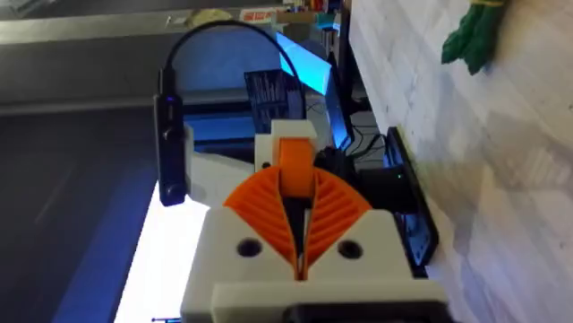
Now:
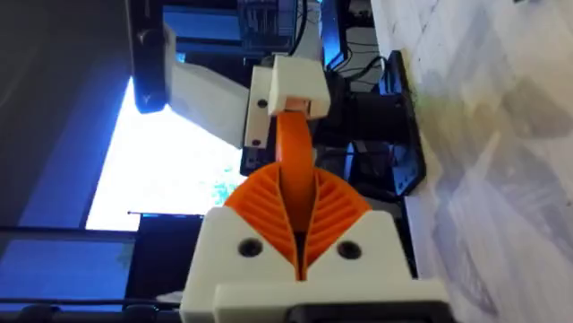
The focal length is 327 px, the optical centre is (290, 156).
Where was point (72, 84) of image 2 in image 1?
[103, 192]
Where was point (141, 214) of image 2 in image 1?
[166, 320]
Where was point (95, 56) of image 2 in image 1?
[125, 164]
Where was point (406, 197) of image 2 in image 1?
[425, 266]
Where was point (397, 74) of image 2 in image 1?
[396, 148]
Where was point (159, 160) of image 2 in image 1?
[183, 258]
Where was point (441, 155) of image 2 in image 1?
[448, 217]
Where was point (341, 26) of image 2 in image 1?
[345, 113]
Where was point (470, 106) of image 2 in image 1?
[461, 166]
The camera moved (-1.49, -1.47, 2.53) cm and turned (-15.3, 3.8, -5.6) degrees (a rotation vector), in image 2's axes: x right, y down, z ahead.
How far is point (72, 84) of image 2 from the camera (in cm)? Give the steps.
Match in image 1: (103, 192)
Lens distortion: small
With the camera's turn undone = (103, 192) rotated by (15.3, -3.8, 5.6) degrees = (72, 83)
Shift in y = 83 - 84 = -1 px, too small to triangulate
Depth ~ 254.1 cm
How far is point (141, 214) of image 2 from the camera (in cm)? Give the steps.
Match in image 1: (166, 320)
Lens distortion: small
With the camera's turn undone = (166, 320) rotated by (15.3, -3.8, 5.6) degrees = (142, 212)
Shift in y = 212 - 214 = -2 px, too small to triangulate
Depth ~ 187.6 cm
